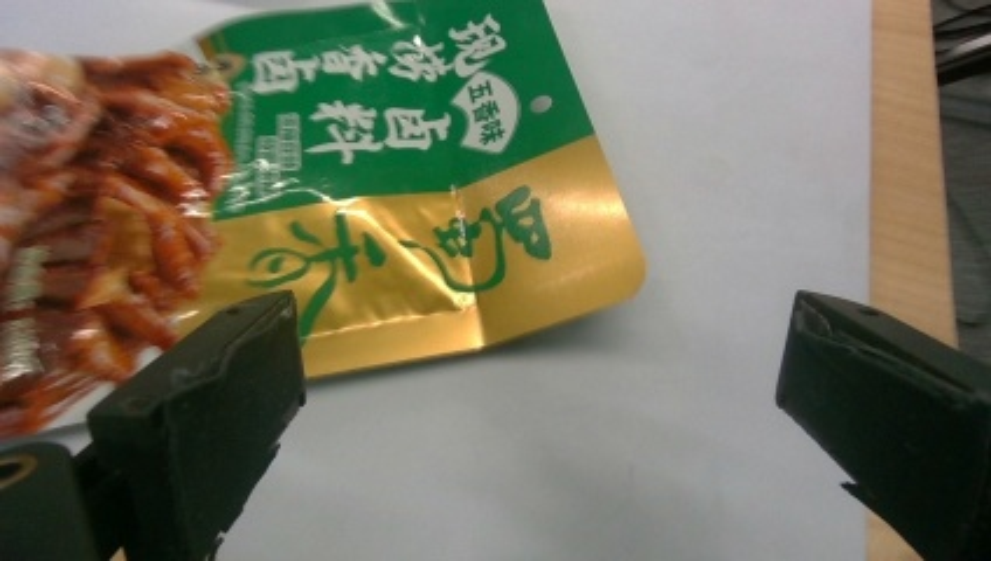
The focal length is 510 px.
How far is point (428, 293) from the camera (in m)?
0.165
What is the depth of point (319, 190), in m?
0.178
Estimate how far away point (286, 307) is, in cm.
8.4
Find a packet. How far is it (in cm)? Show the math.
Position in the image: (414, 202)
Opposite edges: (113, 225), (598, 144)
Size in pixels = √((598 − 113)² + (225 − 144)²) = 492 px
Real size ≈ 16.6 cm
Distance from the camera = focal length × real size / size in pixels = 510 × 16.6 / 492 = 17.2 cm
